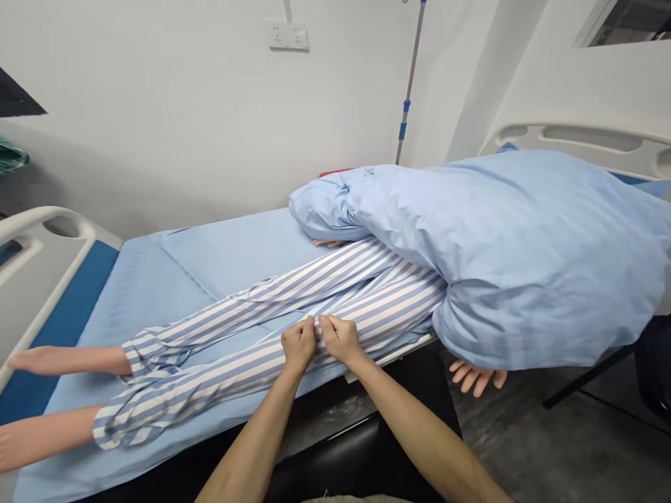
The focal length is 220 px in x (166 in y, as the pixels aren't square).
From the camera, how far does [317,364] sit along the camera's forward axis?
1.552ft

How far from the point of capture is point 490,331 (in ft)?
1.175

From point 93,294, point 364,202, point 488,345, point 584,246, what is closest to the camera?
point 584,246

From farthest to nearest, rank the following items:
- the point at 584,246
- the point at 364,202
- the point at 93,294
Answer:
the point at 93,294, the point at 364,202, the point at 584,246

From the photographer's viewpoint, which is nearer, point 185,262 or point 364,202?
point 364,202

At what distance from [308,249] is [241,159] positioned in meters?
0.769

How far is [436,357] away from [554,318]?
0.403 metres

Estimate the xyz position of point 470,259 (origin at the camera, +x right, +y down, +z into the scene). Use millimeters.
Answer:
(236, 18, 357)

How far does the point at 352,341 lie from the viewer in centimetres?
37.5

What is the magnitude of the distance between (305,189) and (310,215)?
0.411ft

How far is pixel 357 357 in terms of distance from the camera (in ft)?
1.183

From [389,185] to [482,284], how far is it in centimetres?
36.0

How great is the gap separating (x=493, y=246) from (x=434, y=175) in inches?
11.73

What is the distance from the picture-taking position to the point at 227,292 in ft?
2.295

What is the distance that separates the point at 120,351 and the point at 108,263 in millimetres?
547

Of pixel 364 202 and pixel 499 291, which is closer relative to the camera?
pixel 499 291

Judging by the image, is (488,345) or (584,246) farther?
(488,345)

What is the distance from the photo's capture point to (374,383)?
33.7cm

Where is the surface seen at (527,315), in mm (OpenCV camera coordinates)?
(310, 134, 319)

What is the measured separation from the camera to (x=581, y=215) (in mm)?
354

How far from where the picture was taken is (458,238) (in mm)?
375

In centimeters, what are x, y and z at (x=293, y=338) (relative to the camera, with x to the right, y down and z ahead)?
(-7.4, 20.6, 40.1)

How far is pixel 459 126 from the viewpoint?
44.90 inches
